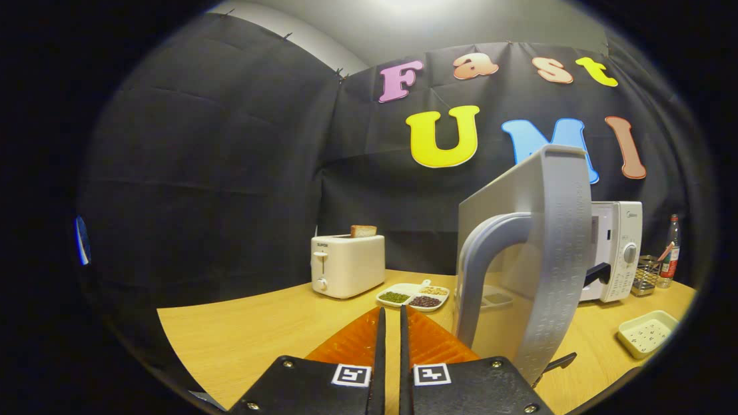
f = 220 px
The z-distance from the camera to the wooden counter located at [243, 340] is 0.26 meters.
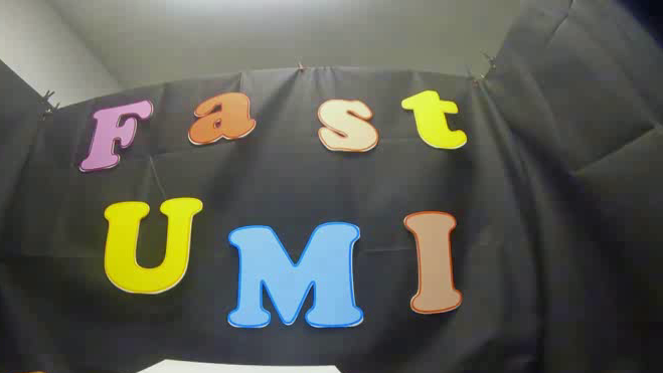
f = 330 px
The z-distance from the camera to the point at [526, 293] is 0.76 meters.
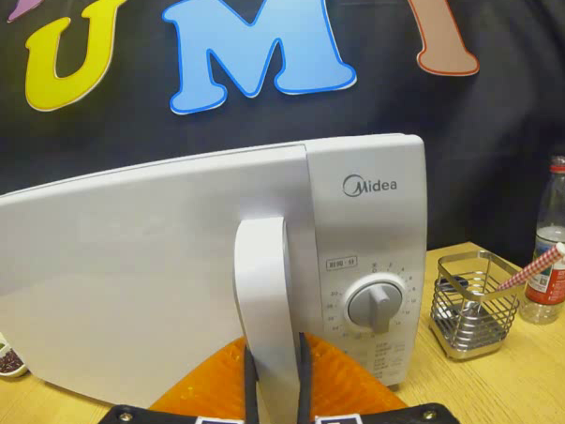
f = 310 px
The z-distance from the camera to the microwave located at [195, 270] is 0.16 meters.
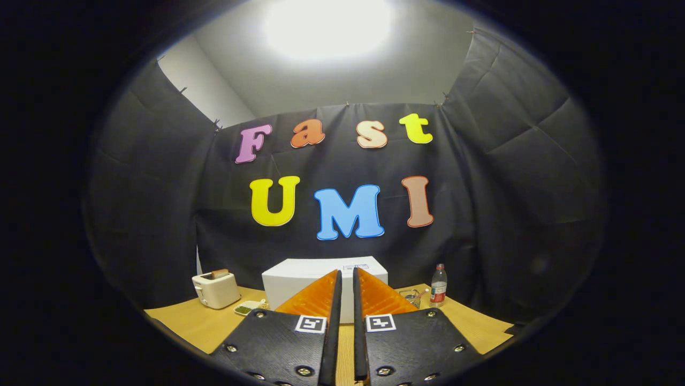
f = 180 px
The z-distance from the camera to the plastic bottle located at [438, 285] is 0.49 meters.
